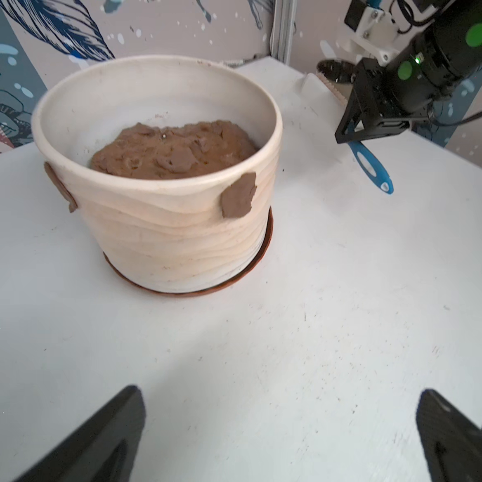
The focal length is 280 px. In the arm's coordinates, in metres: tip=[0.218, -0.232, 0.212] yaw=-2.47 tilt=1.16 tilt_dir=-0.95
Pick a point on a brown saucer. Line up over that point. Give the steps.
Brown saucer: pixel (236, 277)
Spot straight below the gripper: (254, 454)
Error right in the picture ≈ -0.032 m
Error up in the picture ≈ 0.157 m
Picture right, in the arm's axes = (cos(yaw), sin(yaw)) = (cos(-2.47), sin(-2.47)) = (-0.783, -0.622)
Picture up, in the arm's axes = (-sin(yaw), cos(yaw)) = (0.622, -0.783)
Move = error right × picture right + error up × picture up = -0.032 × (-0.783, -0.622) + 0.157 × (0.622, -0.783) = (0.123, -0.103) m
New position = tip + move = (0.218, -0.232) + (0.123, -0.103) = (0.341, -0.335) m
Distance to move = √(0.123² + (-0.103)²) = 0.160 m
Lined up before the move (within 0.02 m)? 0.160 ≥ 0.02, so no
